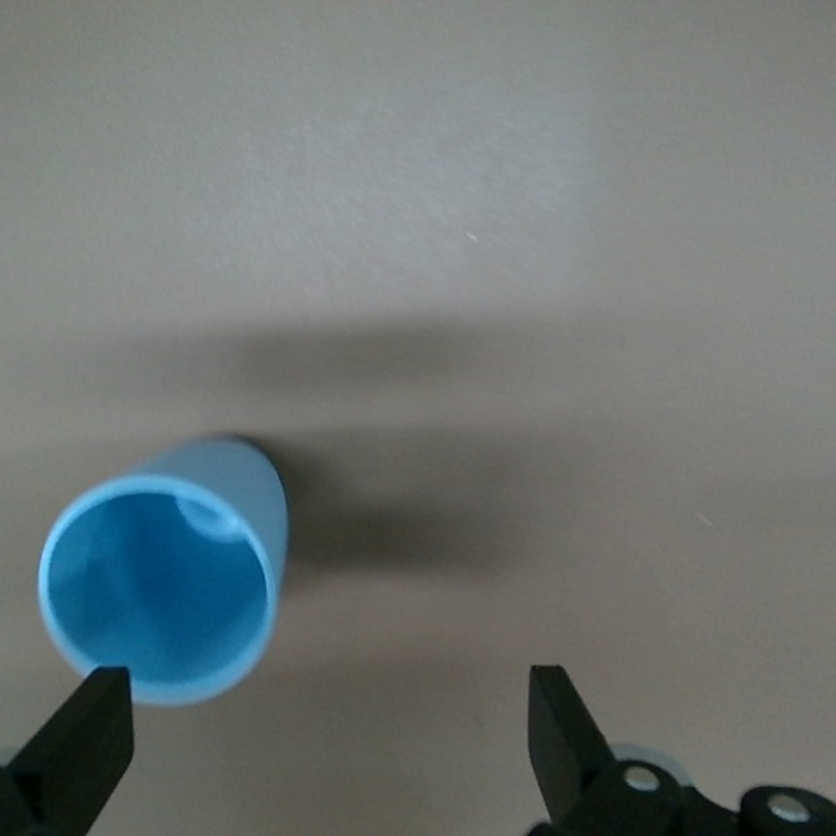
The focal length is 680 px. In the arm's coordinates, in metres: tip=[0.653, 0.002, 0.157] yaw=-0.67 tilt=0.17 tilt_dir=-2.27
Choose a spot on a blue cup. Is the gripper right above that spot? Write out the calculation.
Blue cup: pixel (159, 586)
Going straight down, the gripper lands at: (353, 469)
Offset right in the picture ~ -0.083 m
Offset up in the picture ~ -0.037 m
Picture right, in the arm's axes = (cos(yaw), sin(yaw)) = (cos(-0.67), sin(-0.67)) = (0.784, -0.621)
Picture up, in the arm's axes = (-sin(yaw), cos(yaw)) = (0.621, 0.784)
Move = offset right * picture right + offset up * picture up = -0.083 * (0.784, -0.621) + (-0.037) * (0.621, 0.784) = (-0.088, 0.023) m
New position = tip + move = (0.653, 0.002) + (-0.088, 0.023) = (0.565, 0.025) m
Distance to move = sqrt((-0.088)**2 + 0.023**2) = 0.091 m
Lined up (within 0.02 m)? 0.091 >= 0.02, so no
